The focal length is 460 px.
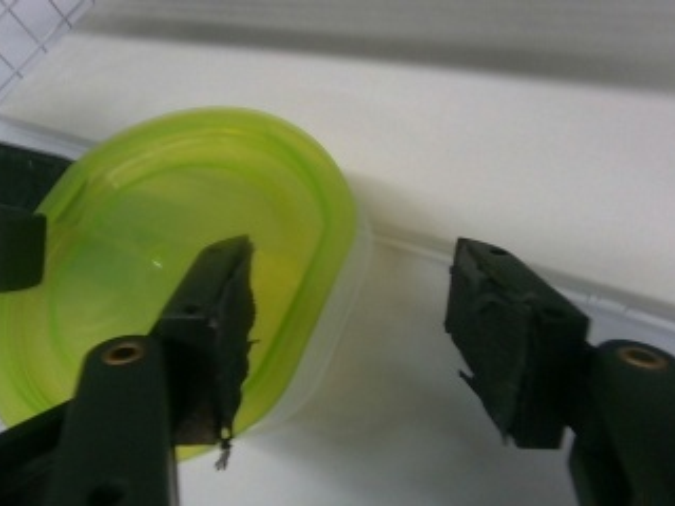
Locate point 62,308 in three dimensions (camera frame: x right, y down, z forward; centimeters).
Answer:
(-8.1, 1.7, 12.9)

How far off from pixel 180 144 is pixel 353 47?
11.3 cm

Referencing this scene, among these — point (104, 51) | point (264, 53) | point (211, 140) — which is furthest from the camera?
point (104, 51)

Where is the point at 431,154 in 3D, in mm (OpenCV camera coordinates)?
(35, -37, 177)

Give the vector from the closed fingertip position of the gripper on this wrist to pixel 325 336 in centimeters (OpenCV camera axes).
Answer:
(-0.5, 2.3, 4.8)

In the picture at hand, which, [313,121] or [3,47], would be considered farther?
[3,47]

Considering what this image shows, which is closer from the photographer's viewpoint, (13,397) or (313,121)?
(13,397)

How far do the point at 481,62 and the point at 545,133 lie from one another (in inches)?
1.82

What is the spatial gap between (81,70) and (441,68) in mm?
213

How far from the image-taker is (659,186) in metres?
0.15

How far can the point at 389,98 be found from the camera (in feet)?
0.64

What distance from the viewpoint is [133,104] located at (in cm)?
23.6

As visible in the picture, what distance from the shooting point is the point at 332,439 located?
0.481 ft

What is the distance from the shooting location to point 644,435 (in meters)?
0.06

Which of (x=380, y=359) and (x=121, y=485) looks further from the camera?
(x=380, y=359)

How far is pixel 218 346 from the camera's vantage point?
2.78 inches

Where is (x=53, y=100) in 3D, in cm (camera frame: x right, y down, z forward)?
(-16.7, -9.0, 25.7)

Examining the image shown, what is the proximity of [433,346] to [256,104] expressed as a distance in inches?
5.37

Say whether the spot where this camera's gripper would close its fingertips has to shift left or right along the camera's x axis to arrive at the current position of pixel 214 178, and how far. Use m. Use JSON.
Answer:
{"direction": "left", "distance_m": 0.040}

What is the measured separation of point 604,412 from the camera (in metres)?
0.07

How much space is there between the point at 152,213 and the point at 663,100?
17.7 centimetres

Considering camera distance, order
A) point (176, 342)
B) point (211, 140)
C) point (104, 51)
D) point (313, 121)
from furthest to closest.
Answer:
1. point (104, 51)
2. point (313, 121)
3. point (211, 140)
4. point (176, 342)

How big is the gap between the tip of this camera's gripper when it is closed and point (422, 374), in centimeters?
5.7

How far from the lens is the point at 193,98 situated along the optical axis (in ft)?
0.74

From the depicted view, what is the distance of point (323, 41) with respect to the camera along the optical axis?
22.5cm

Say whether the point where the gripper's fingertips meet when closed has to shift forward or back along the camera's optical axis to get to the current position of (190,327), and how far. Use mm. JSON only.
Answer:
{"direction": "back", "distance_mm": 44}

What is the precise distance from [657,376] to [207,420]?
0.220ft
